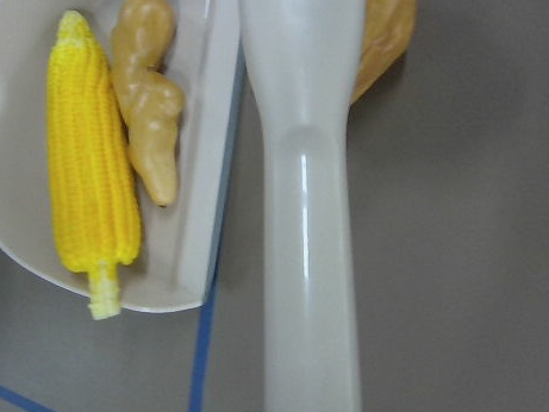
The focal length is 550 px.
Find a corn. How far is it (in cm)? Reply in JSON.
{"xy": [97, 218], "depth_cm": 33.1}
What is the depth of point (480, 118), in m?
0.281
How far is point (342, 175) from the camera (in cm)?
13.1
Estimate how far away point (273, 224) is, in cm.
13.0
